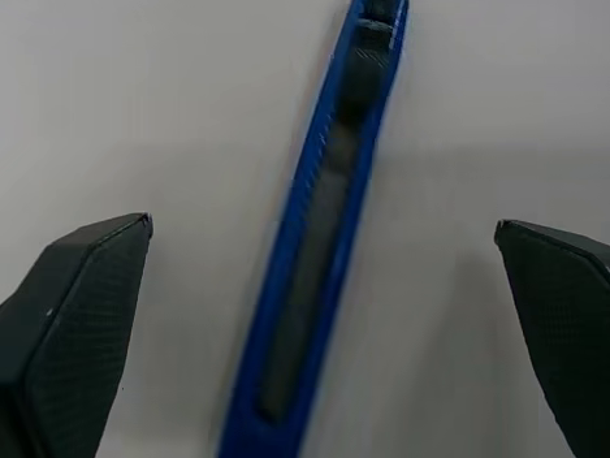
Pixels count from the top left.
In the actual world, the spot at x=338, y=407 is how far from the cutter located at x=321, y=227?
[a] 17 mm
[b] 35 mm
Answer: [b]
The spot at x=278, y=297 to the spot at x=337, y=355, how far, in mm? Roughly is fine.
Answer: 16 mm
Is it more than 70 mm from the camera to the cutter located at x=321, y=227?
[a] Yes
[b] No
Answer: [a]
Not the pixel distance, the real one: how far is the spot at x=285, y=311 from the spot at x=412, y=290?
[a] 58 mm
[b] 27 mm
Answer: [b]
